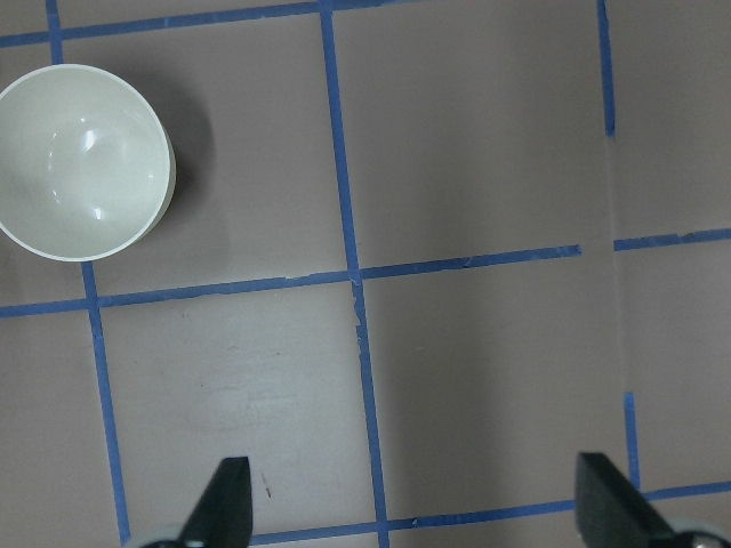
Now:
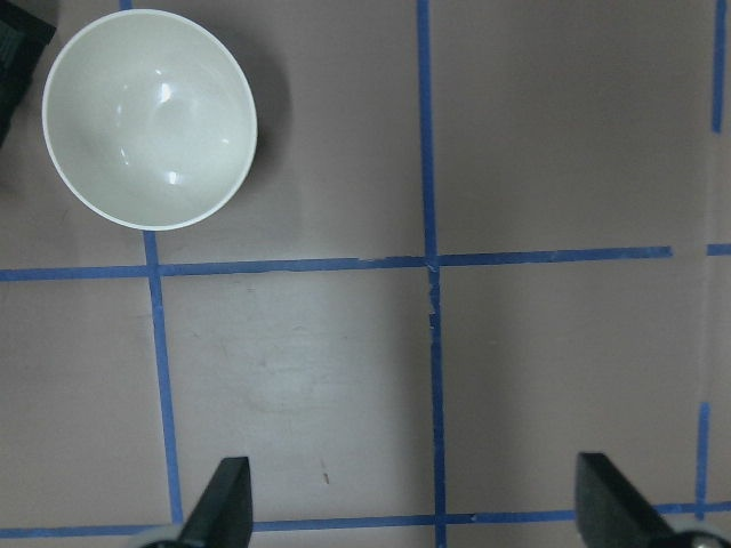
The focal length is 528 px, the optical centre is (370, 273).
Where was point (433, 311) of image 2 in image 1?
[359, 322]
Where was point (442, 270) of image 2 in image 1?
[365, 282]
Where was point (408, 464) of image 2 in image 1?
[348, 473]
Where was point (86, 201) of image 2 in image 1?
[17, 239]
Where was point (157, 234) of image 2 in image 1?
[93, 268]
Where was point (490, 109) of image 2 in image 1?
[395, 131]
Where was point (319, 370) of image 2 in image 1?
[255, 387]
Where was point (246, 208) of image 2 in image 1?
[175, 238]
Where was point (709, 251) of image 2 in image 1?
[617, 247]
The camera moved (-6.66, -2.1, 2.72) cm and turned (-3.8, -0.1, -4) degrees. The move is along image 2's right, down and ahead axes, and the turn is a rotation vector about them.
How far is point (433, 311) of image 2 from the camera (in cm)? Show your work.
Same point in image 1: (359, 322)
Lens distortion: small
With the camera's turn undone = (359, 322) rotated by (3.8, 0.1, 4) degrees = (358, 286)
Parallax in x = 358 - 433 = -75 px
Pixels from centre = 358 - 370 = -12 px
Depth = (focal length · move right - pixels from centre · move ahead) / parallax = (528 · (-6.66) - (-12) · 2.72) / (-75) = (-3516.48 - (-32.64)) / (-75) = -3483.84 / (-75) = 46.5 cm
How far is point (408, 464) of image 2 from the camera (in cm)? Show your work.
Same point in image 1: (348, 473)
Lens distortion: small
With the camera's turn undone = (348, 473) rotated by (3.8, 0.1, 4) degrees = (337, 432)
Parallax in x = 337 - 408 = -71 px
Pixels from centre = 337 - 370 = -33 px
Depth = (focal length · move right - pixels from centre · move ahead) / parallax = (528 · (-6.66) - (-33) · 2.72) / (-71) = (-3516.48 - (-89.76)) / (-71) = -3426.72 / (-71) = 48.3 cm
